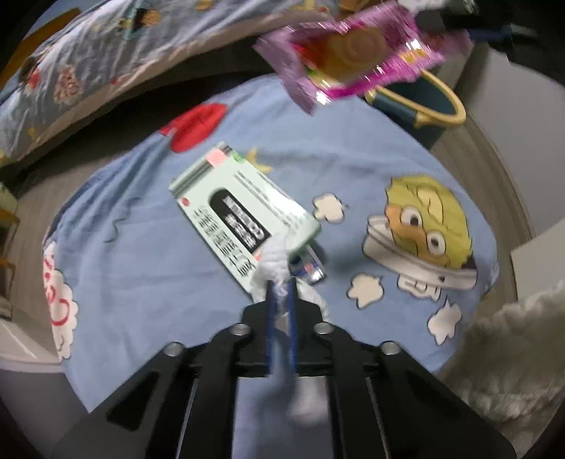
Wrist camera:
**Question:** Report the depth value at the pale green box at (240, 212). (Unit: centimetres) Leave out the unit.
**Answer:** 16.4

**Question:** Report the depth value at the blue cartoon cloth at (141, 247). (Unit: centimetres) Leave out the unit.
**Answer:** 17.6

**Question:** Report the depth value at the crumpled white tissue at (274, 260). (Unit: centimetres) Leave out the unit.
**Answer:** 12.6

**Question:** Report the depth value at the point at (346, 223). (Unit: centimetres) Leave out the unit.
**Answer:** 18.8

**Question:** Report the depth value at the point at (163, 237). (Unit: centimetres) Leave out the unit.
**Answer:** 18.1

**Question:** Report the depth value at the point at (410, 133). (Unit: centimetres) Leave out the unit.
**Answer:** 25.0

